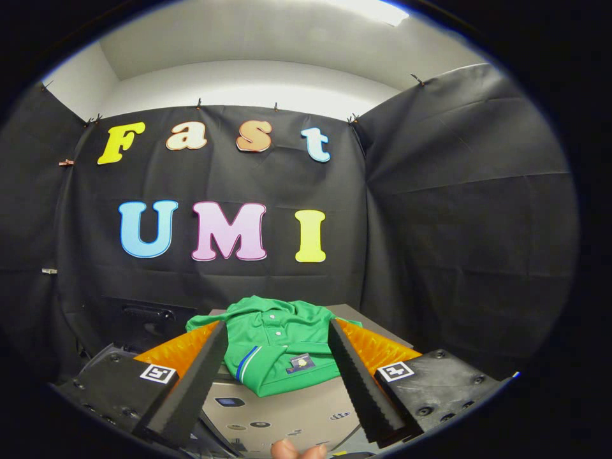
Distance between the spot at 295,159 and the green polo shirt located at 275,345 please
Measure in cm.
Roughly 106.0 centimeters
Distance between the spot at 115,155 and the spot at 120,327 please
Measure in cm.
Roughly 103.5 centimeters
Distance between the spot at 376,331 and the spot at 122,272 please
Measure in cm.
Roughly 107.0 centimeters
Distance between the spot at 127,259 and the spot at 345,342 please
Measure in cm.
Roughly 105.7 centimeters
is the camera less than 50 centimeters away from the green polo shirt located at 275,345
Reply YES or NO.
YES
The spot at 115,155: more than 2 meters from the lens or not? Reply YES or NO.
NO
